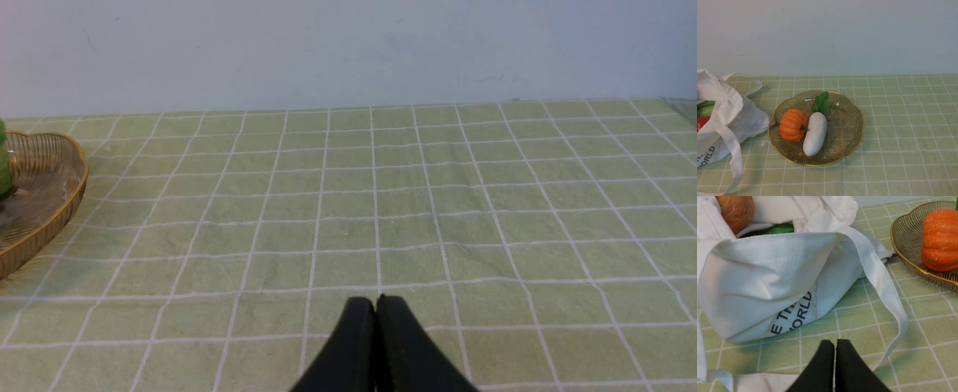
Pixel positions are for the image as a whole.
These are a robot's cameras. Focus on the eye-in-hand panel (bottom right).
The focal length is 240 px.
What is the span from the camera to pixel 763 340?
0.976 feet

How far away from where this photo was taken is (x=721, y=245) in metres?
0.201

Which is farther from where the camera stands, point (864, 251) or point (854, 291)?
point (854, 291)

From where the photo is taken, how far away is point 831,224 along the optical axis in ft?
1.064

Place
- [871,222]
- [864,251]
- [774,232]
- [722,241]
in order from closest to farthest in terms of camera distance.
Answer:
1. [722,241]
2. [864,251]
3. [774,232]
4. [871,222]

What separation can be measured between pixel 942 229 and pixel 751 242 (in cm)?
23.0

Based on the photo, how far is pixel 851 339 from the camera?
0.936ft

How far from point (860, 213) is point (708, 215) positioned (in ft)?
1.125

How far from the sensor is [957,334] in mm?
278

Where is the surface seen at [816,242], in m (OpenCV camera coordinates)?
(-0.011, -0.049, 0.234)

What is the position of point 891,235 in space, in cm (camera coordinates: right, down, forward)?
(9.8, -8.9, 37.4)

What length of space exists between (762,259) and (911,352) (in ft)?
0.597

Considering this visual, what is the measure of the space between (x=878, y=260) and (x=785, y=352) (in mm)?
146

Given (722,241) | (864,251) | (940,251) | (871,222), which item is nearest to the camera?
(722,241)

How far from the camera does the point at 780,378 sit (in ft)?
0.837

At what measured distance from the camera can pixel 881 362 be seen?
0.831 ft

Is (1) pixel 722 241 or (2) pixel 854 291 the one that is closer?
(1) pixel 722 241

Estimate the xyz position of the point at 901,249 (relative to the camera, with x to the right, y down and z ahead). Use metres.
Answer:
(0.116, -0.070, 0.384)

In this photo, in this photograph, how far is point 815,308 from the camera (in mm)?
309

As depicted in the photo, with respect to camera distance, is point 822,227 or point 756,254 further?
point 822,227

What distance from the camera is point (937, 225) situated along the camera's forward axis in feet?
1.013

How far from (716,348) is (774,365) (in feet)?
0.265

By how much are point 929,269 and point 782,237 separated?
22.8 centimetres
